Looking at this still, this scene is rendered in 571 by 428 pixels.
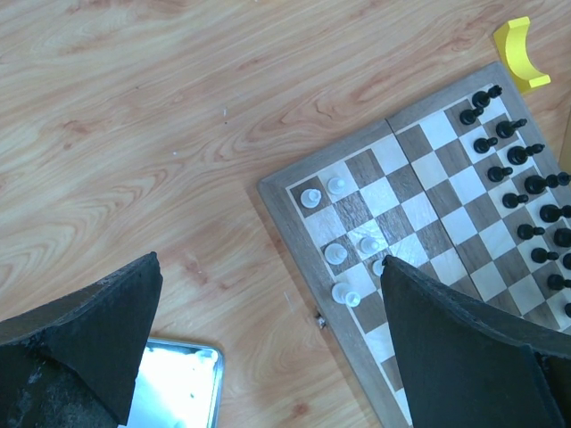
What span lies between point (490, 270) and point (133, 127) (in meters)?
0.378

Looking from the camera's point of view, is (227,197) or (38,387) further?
(227,197)

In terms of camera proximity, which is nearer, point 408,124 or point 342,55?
point 408,124

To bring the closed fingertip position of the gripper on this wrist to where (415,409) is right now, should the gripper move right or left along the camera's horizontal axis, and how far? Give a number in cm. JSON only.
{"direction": "right", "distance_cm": 4.4}

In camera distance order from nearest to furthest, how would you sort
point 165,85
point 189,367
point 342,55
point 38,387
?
point 38,387 < point 189,367 < point 165,85 < point 342,55

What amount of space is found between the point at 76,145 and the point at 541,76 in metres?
0.478

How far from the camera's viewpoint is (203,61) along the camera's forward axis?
39.0 cm

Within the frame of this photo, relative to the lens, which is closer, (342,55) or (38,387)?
(38,387)

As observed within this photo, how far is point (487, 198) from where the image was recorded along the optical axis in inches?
15.27

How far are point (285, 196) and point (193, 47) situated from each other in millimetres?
181

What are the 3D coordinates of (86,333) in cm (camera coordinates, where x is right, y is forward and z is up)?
(-4.6, 8.7, -2.8)

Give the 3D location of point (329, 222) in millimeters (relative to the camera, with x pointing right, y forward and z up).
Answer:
(41, 366, -8)

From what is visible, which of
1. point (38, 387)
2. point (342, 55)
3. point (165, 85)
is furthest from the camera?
point (342, 55)

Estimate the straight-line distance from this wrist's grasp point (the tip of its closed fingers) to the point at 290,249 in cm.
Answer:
21.2

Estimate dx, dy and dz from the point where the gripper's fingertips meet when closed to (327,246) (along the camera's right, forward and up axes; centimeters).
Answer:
(4.5, 21.2, -1.2)

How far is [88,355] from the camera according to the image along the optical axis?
88mm

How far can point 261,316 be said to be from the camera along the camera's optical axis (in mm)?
376

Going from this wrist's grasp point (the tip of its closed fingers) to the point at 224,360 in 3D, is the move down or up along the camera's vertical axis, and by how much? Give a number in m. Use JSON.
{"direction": "down", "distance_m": 0.122}

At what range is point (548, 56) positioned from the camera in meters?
0.439

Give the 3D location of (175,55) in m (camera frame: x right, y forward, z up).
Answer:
(-0.112, 0.387, 0.160)

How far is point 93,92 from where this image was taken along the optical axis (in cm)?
37.4

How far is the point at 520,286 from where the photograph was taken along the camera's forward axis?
15.13 inches

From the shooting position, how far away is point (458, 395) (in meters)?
0.089

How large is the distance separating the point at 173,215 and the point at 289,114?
0.508ft

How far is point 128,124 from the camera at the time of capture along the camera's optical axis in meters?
0.375

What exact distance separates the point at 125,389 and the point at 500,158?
1.316ft

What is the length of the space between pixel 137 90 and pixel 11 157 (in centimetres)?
13.6
